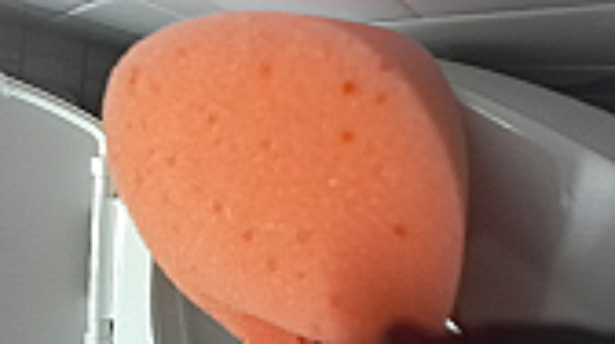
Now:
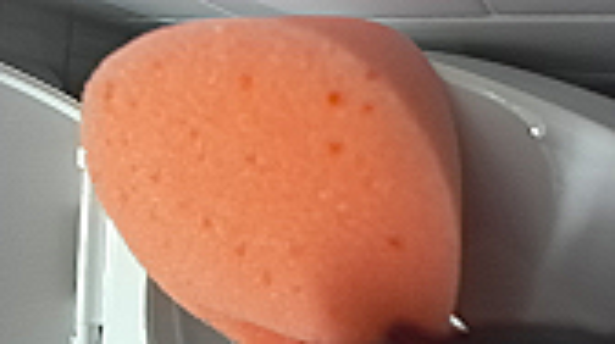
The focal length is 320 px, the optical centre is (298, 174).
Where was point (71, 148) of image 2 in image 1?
[86, 158]
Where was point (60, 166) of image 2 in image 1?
[75, 173]
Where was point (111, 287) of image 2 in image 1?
[119, 284]
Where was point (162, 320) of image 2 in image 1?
[166, 315]
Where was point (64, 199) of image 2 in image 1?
[77, 203]
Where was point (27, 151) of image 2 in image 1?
[46, 160]
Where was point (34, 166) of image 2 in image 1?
[52, 173]
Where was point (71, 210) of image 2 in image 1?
[83, 214]
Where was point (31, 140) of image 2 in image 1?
[50, 150]
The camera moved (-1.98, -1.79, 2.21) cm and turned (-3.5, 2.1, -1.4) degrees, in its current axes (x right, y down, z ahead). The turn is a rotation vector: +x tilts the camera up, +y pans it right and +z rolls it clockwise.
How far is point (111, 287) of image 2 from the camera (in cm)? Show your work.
In image 1: (119, 284)
Lens distortion: small
Corrected for the turn = (119, 284) rotated by (3.5, -2.1, 1.4) degrees = (104, 260)
Parallax in y = 260 - 287 = -27 px
Pixels from centre = 260 - 174 = 86 px
Depth = (focal length * move down - pixels from centre * move ahead) / parallax = (320 * (-1.79) - 86 * 2.21) / (-27) = (-572.8 - 190.06) / (-27) = -762.86 / (-27) = 28.3 cm
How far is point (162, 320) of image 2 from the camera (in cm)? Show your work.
In image 1: (166, 315)
Lens distortion: small
Corrected for the turn = (166, 315) rotated by (3.5, -2.1, 1.4) degrees = (152, 291)
Parallax in y = 291 - 320 = -29 px
Pixels from centre = 291 - 174 = 117 px
Depth = (focal length * move down - pixels from centre * move ahead) / parallax = (320 * (-1.79) - 117 * 2.21) / (-29) = (-572.8 - 258.57) / (-29) = -831.37 / (-29) = 28.7 cm
